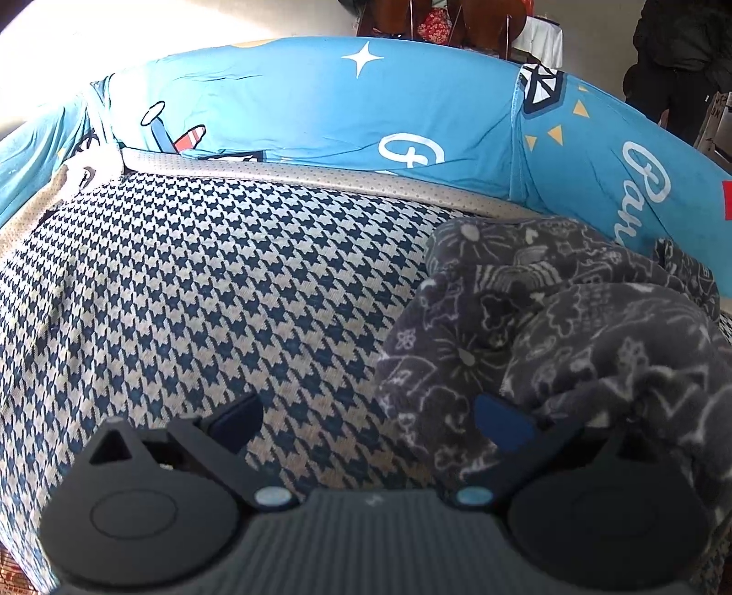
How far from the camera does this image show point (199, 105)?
0.37 metres

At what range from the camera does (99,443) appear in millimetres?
65

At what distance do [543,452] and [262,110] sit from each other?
446 millimetres

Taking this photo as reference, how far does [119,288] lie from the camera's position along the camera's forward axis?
260 millimetres

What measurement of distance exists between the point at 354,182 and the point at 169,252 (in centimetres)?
21.2

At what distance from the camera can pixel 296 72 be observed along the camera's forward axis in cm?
32.3

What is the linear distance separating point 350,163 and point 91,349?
0.33 m

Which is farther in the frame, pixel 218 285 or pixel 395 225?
pixel 395 225

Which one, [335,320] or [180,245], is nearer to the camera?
[335,320]

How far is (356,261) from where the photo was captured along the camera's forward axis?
0.29 m

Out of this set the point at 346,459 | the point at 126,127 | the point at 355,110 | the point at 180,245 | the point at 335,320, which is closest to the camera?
the point at 346,459

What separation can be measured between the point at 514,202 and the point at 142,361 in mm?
394

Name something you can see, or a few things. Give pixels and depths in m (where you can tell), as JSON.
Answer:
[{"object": "blue cartoon-print cushion", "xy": [320, 100], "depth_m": 0.337}, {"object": "crumpled dark grey printed garment", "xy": [549, 330]}, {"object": "houndstooth-covered mattress", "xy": [182, 297], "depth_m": 0.258}]

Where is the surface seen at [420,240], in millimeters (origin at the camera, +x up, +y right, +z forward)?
(70, 43, 307)

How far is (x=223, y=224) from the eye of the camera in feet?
1.04

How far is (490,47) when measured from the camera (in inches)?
43.06

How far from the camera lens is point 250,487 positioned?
0.201 ft

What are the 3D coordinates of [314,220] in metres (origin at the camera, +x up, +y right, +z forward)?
(0.093, -0.057, 0.321)
